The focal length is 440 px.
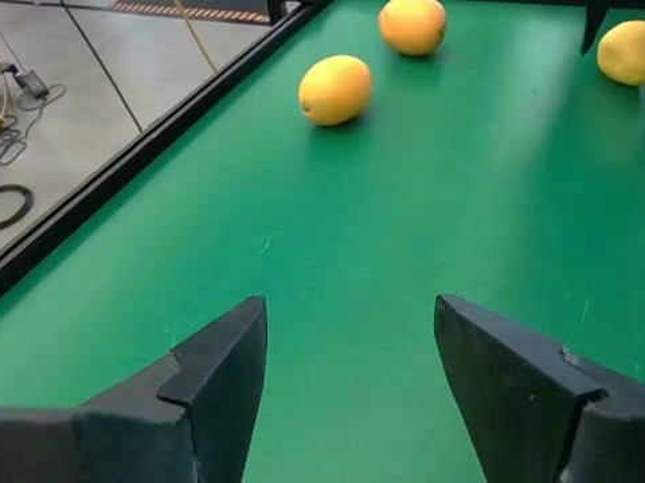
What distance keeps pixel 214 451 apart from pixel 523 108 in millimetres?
421

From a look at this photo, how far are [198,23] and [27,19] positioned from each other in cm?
160.4

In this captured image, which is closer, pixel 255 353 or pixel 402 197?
pixel 255 353

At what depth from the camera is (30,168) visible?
1.989 meters

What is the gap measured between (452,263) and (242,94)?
31.3cm

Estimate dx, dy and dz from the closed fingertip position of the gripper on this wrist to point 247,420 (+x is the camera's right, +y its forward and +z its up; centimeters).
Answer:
(-2.2, -1.9, -1.7)

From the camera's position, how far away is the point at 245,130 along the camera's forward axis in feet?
1.411

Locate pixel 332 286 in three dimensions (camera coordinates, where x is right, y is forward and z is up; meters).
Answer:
(0.006, 0.291, -0.030)

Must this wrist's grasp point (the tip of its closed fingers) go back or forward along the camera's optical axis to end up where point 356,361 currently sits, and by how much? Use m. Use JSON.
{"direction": "forward", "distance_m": 0.143}

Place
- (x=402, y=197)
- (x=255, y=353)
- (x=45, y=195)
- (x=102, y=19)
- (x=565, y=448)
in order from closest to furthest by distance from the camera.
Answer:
(x=565, y=448) < (x=255, y=353) < (x=402, y=197) < (x=45, y=195) < (x=102, y=19)

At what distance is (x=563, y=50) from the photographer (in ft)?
1.529

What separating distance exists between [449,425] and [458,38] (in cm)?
45.1

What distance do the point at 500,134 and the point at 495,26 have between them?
0.735 feet

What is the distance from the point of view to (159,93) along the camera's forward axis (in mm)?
2326

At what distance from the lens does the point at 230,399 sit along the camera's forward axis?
0.077m

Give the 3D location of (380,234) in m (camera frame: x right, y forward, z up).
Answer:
(0.042, 0.318, 0.005)

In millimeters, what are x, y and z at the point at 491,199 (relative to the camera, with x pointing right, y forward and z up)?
(126, 330, 32)

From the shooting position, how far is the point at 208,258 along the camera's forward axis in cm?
32.0

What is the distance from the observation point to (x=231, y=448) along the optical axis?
0.080 metres

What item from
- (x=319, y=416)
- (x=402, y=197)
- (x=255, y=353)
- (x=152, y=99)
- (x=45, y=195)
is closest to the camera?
(x=255, y=353)

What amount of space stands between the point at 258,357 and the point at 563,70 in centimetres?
46.9

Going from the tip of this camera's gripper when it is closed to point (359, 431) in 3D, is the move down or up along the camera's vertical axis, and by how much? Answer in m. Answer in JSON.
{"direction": "down", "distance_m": 0.079}

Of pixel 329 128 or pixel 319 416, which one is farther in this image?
pixel 329 128

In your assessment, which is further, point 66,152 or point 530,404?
point 66,152

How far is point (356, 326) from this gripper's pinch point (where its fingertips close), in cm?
16.2

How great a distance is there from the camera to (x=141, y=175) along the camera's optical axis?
40.0 cm

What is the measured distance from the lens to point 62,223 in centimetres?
35.1
